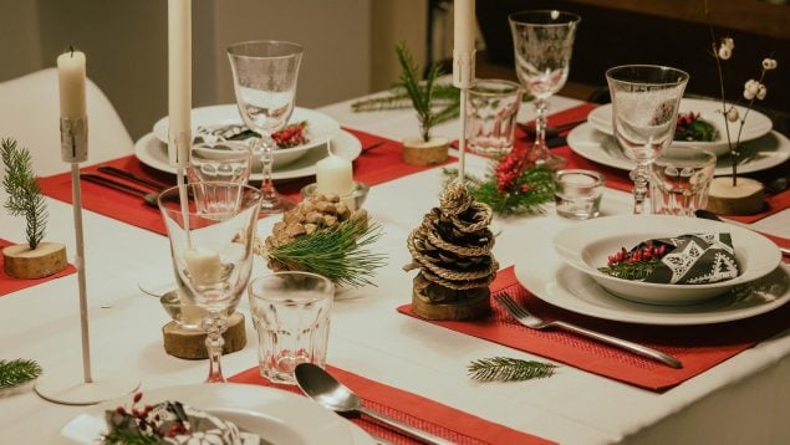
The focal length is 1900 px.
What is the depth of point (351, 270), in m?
1.92
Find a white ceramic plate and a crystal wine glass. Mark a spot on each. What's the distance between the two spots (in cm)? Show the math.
White ceramic plate: pixel (643, 228), depth ~ 200.2 cm
Crystal wine glass: pixel (212, 252), depth ~ 165.4 cm
Offset across the image ~ 42.2 cm
Depth offset = 200.2 - 165.4 = 34.8 cm
Straight-line distance = sqrt(offset across the image**2 + depth offset**2) = sqrt(42.2**2 + 34.8**2) = 54.7 cm
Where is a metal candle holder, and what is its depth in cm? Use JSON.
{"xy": [64, 379], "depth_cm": 172.5}
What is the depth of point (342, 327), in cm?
184.3
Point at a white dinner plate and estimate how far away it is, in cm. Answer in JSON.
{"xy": [291, 170], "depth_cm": 226.3}
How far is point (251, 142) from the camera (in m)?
2.25
